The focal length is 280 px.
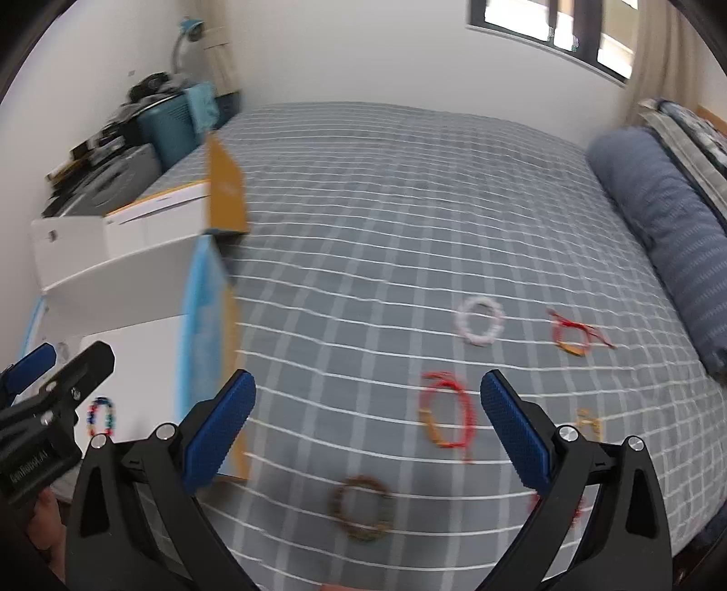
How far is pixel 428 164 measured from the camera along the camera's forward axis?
2.178 feet

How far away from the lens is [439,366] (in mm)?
293

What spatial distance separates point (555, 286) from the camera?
1.257 ft

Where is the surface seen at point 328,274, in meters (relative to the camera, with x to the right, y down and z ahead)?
(-0.060, -0.029, 0.386)

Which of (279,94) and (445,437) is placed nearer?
(445,437)

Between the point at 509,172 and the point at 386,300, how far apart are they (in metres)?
0.602

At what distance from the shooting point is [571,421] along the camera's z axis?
9.37 inches

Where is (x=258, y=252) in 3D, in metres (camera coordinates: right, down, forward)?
(-0.183, -0.071, 0.424)

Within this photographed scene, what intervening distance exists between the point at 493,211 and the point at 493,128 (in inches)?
20.80

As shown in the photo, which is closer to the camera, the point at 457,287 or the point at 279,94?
the point at 457,287

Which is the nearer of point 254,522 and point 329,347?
point 254,522

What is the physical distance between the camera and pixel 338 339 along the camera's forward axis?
1.044 ft

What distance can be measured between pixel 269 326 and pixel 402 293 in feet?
0.577

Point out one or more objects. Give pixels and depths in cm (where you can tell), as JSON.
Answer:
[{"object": "checked bed", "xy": [408, 205], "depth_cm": 52.8}, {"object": "red cord bracelet", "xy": [448, 416]}]

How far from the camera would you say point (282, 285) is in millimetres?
368

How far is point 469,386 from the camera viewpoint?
0.276m

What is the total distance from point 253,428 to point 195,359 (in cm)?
10.7

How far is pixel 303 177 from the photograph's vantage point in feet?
2.021
